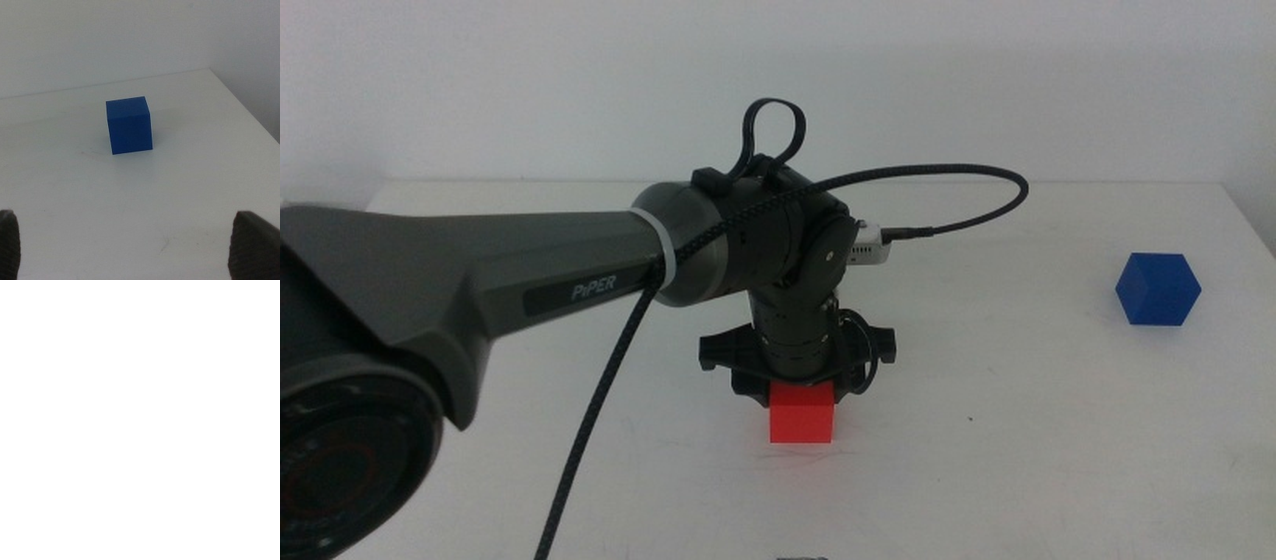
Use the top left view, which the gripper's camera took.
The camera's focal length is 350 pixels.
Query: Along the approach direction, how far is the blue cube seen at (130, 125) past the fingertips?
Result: 29.4 cm.
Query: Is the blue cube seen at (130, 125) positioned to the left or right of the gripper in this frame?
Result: Right.
